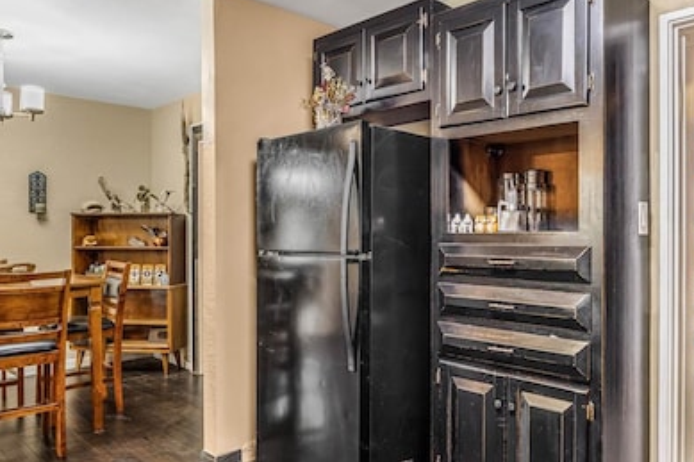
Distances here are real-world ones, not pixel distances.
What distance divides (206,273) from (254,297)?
0.30m

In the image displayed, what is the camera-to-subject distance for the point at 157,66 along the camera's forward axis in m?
4.75

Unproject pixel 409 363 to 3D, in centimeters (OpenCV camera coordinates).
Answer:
(29, 62, 262)

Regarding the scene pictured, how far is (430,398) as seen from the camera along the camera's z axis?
2.64 meters

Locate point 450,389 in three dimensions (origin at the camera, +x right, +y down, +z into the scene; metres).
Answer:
(0.47, 0.72, 2.54)

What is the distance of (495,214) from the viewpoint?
271cm

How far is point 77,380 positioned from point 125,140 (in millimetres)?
2583

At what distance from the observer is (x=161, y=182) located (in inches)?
244

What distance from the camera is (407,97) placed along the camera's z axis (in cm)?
290

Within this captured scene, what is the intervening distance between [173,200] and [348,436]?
4.06 metres

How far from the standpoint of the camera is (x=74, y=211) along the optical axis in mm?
5726

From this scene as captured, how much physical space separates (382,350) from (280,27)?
204cm

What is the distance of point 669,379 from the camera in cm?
228

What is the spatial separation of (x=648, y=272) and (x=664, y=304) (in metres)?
0.15

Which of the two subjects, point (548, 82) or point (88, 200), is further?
point (88, 200)

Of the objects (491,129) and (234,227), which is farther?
(234,227)

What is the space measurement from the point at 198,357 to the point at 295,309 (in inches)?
109

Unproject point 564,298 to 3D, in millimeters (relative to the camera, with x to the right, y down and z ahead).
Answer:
(836, 261, 2118)

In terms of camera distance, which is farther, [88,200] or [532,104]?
[88,200]

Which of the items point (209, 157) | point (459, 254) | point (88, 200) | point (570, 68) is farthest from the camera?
point (88, 200)

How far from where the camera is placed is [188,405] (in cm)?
426

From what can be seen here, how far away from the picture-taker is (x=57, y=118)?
224 inches

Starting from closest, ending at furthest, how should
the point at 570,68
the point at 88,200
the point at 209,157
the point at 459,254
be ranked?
the point at 570,68 < the point at 459,254 < the point at 209,157 < the point at 88,200
